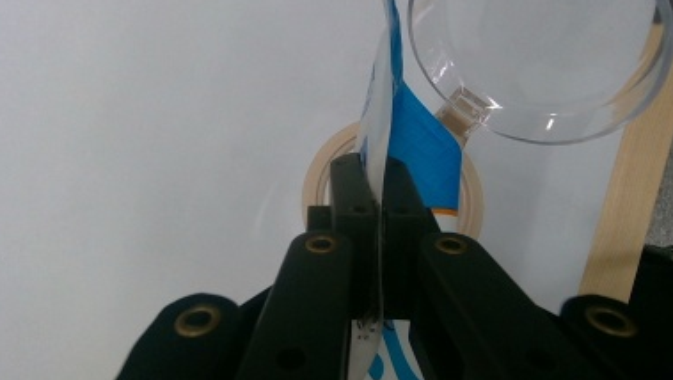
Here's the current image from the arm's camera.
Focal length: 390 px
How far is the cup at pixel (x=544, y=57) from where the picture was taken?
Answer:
279mm.
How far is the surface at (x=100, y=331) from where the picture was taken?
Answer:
251mm.
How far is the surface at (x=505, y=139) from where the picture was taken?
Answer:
269mm.
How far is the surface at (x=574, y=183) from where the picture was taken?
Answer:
264mm.
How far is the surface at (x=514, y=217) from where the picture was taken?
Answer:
260mm.
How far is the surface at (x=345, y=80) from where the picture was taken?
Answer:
277mm.
